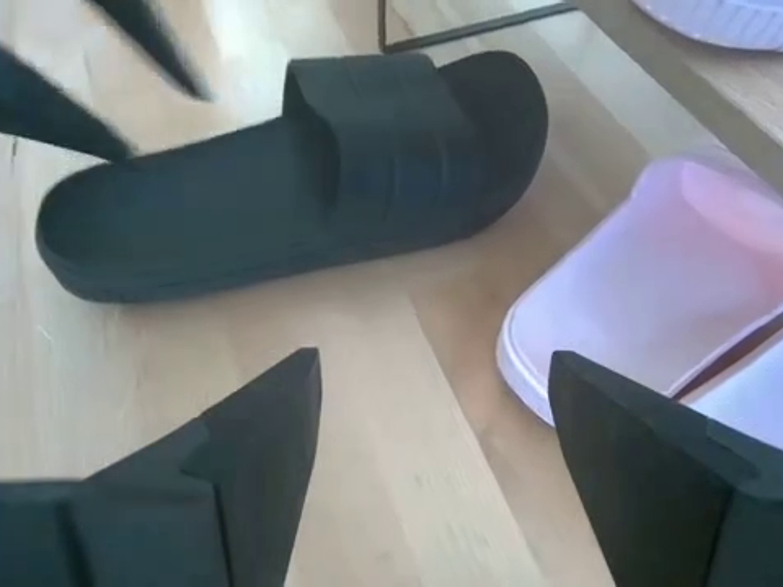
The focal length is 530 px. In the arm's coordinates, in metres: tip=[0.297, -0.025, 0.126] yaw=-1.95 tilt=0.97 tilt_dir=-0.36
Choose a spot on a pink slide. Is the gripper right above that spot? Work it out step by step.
Pink slide: pixel (703, 260)
Spot straight below the gripper: (421, 522)
Offset right in the picture: about 0.152 m
Offset up in the picture: about 0.124 m
Picture right, in the arm's axes = (cos(yaw), sin(yaw)) = (cos(-1.95), sin(-1.95)) = (-0.370, -0.929)
Picture up, in the arm's axes = (-sin(yaw), cos(yaw)) = (0.929, -0.370)
Move = offset right * picture right + offset up * picture up = 0.152 * (-0.370, -0.929) + 0.124 * (0.929, -0.370) = (0.059, -0.187) m
New position = tip + move = (0.297, -0.025) + (0.059, -0.187) = (0.356, -0.212) m
Distance to move = sqrt(0.059^2 + (-0.187)^2) = 0.196 m
Lined up (within 0.02 m)? 0.196 >= 0.02, so no
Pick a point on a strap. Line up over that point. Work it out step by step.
Strap: pixel (380, 98)
Spot straight below the gripper: (421, 522)
Offset right in the picture: about -0.018 m
Offset up in the picture: about 0.200 m
Picture right, in the arm's axes = (cos(yaw), sin(yaw)) = (cos(-1.95), sin(-1.95)) = (-0.370, -0.929)
Picture up, in the arm's axes = (-sin(yaw), cos(yaw)) = (0.929, -0.370)
Move = offset right * picture right + offset up * picture up = -0.018 * (-0.370, -0.929) + 0.200 * (0.929, -0.370) = (0.192, -0.057) m
New position = tip + move = (0.297, -0.025) + (0.192, -0.057) = (0.489, -0.082) m
Distance to move = sqrt(0.192^2 + (-0.057)^2) = 0.200 m
Already lined up (within 0.02 m)? 0.200 >= 0.02, so no
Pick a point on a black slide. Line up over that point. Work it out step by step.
Black slide: pixel (390, 163)
Spot straight below the gripper: (421, 522)
Offset right in the picture: about -0.013 m
Offset up in the picture: about 0.160 m
Picture right, in the arm's axes = (cos(yaw), sin(yaw)) = (cos(-1.95), sin(-1.95)) = (-0.370, -0.929)
Picture up, in the arm's axes = (-sin(yaw), cos(yaw)) = (0.929, -0.370)
Move = offset right * picture right + offset up * picture up = -0.013 * (-0.370, -0.929) + 0.160 * (0.929, -0.370) = (0.153, -0.047) m
New position = tip + move = (0.297, -0.025) + (0.153, -0.047) = (0.450, -0.072) m
Distance to move = sqrt(0.153^2 + (-0.047)^2) = 0.160 m
Already lined up (within 0.02 m)? 0.160 >= 0.02, so no
